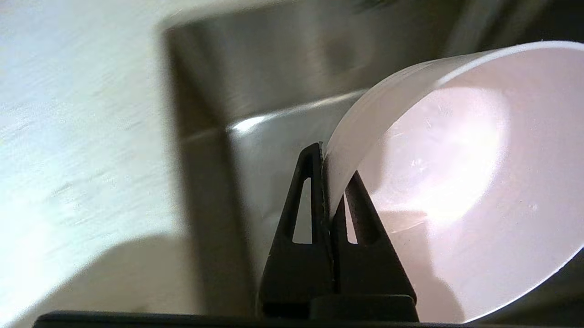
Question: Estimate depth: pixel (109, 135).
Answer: 10.1 inches

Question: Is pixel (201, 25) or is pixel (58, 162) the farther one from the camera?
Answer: Pixel (201, 25)

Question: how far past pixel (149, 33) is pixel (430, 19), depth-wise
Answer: 4.4 inches

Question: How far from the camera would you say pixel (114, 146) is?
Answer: 9.9 inches

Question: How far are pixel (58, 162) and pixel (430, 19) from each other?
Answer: 18.5 inches

